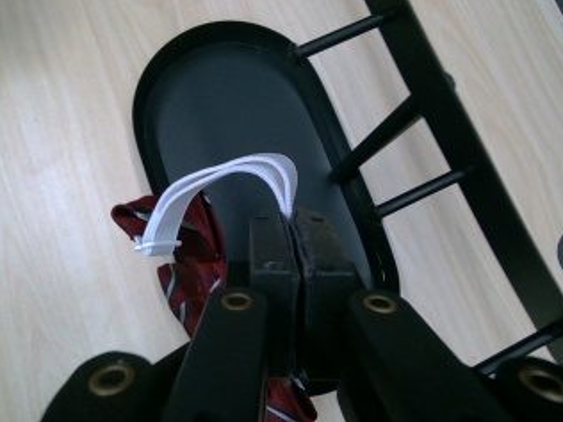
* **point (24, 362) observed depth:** 28 cm
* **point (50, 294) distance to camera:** 29 cm
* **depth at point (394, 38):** 15 cm
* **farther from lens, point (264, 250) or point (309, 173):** Point (309, 173)
